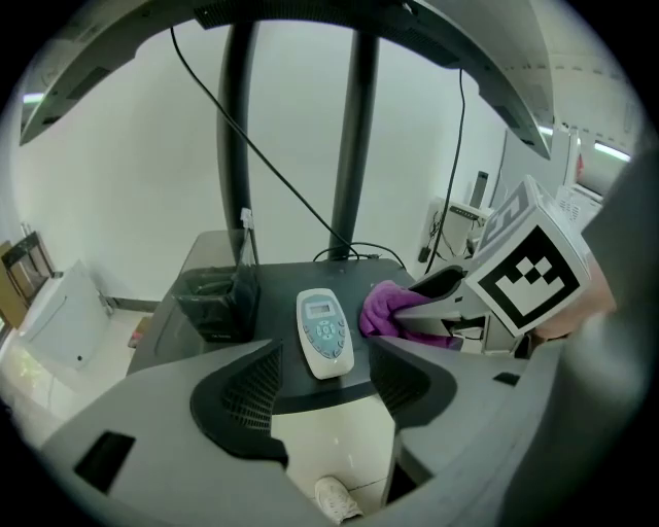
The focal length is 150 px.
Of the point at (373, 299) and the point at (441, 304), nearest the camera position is the point at (441, 304).
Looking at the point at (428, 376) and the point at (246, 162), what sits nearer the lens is the point at (428, 376).
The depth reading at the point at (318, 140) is 504 mm.
